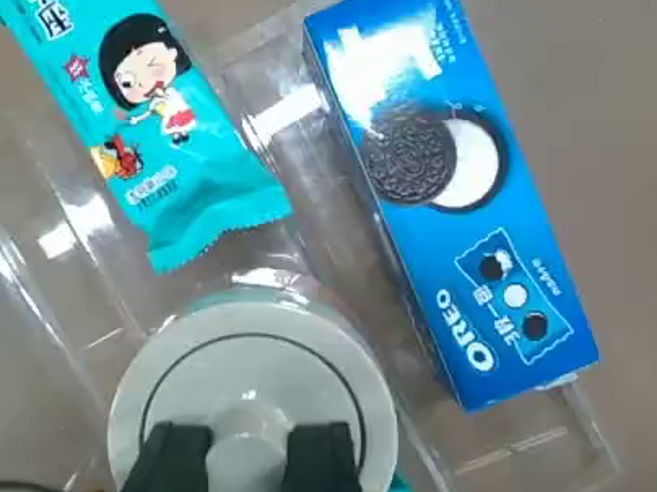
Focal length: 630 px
Operator: Checking: how far is the blue Oreo box located at 457,185 from the metal lid located at 327,380, in cm?
Robot: 12.4 centimeters
Operator: Is the distance from the camera to the blue Oreo box located at 457,185 greater than the distance to the metal lid located at 327,380?
Robot: Yes
Operator: Is the surface at 397,83 in front of the surface at 88,411, as seen from the camera?
Robot: Yes
Operator: how far the surface at 202,57 from the surface at 191,255
[cm]
Robot: 14.7 centimeters
Operator: How much distance separates the camera from the surface at 202,57, in cm?
Robot: 32.7 centimeters
Operator: Estimate the distance between the camera and the surface at 269,452. [cm]
Robot: 13.6 centimeters
Operator: At what distance from the camera does the surface at 87,13 appear, in cm?
Robot: 20.4 centimeters
